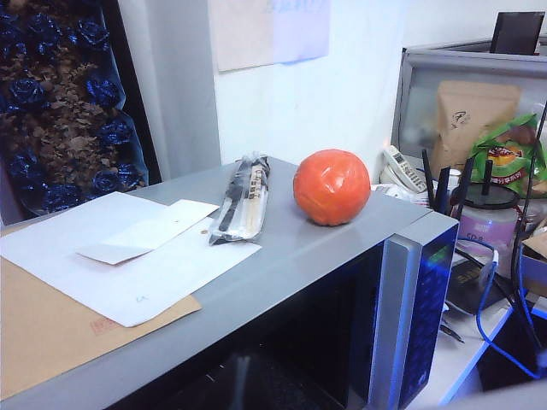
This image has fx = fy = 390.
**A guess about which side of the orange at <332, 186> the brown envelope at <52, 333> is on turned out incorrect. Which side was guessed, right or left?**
right

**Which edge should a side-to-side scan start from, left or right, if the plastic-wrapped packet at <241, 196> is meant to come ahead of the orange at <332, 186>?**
left

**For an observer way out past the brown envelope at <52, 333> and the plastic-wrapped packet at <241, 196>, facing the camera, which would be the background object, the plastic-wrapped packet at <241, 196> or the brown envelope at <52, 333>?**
the brown envelope

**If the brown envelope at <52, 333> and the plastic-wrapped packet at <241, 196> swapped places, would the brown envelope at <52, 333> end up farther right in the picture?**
yes

